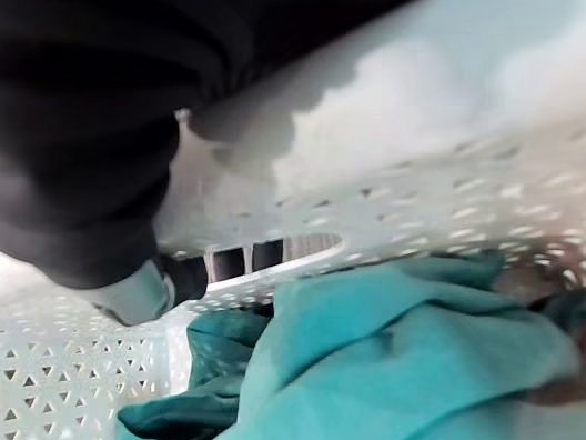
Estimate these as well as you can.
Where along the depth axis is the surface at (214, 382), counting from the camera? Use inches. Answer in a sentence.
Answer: It's roughly 6.6 inches from the lens.
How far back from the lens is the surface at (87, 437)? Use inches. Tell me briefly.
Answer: 7.4 inches from the camera.
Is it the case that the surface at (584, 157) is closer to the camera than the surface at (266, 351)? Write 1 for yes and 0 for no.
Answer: 1
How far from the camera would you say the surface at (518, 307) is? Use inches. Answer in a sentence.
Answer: It's 4.1 inches away.
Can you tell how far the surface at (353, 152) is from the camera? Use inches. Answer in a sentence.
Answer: It's about 2.4 inches away.
